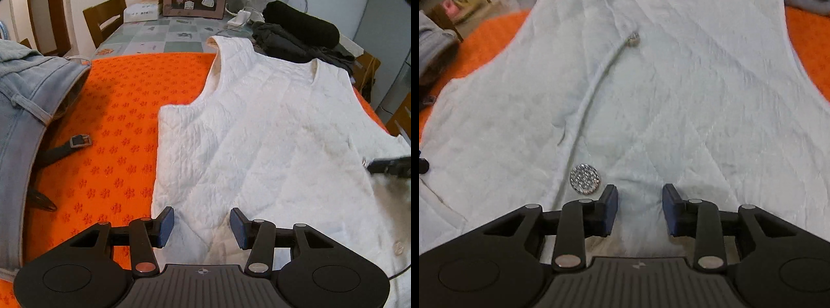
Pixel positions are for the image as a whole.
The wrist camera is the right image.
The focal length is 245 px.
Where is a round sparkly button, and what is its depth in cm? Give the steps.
Location: (585, 179)
Endpoints: (574, 189), (595, 168)
Span in pixels = √((595 - 574)² + (189 - 168)²) = 30 px
Real span ≈ 2.2 cm
Depth = focal length × real span / span in pixels = 245 × 2.2 / 30 = 18.0 cm
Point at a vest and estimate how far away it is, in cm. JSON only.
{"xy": [679, 82], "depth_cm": 21.4}
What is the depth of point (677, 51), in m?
0.242
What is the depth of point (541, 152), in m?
0.197
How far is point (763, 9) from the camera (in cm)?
24.1
